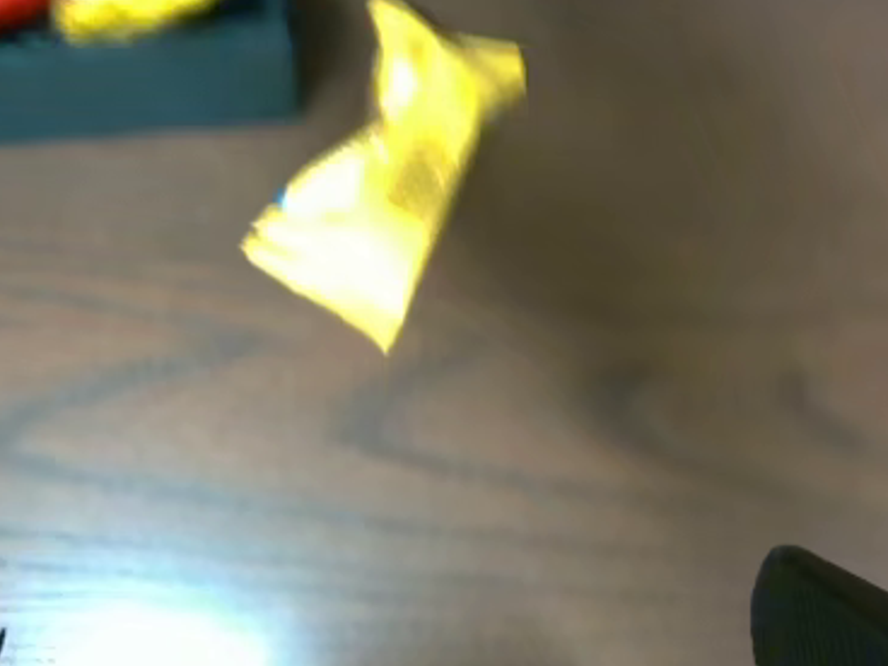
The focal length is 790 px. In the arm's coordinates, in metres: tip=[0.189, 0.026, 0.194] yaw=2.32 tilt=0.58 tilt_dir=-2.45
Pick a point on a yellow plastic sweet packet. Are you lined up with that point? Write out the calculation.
Yellow plastic sweet packet: at (346, 235)
Where the gripper would land: (340, 499)
Gap right in the picture ≈ 0.001 m
Gap up in the picture ≈ 0.098 m
Picture right, in the arm's axes = (cos(yaw), sin(yaw)) = (cos(2.32), sin(2.32)) = (-0.681, 0.732)
Picture up, in the arm's axes = (-sin(yaw), cos(yaw)) = (-0.732, -0.681)
Move = gap right × picture right + gap up × picture up = 0.001 × (-0.681, 0.732) + 0.098 × (-0.732, -0.681) = (-0.072, -0.066) m
Goal = tip + move = (0.189, 0.026) + (-0.072, -0.066) = (0.117, -0.040) m
Length of the move = √((-0.072)² + (-0.066)²) = 0.098 m
Lined up (within 0.02 m)? 0.098 ≥ 0.02, so no
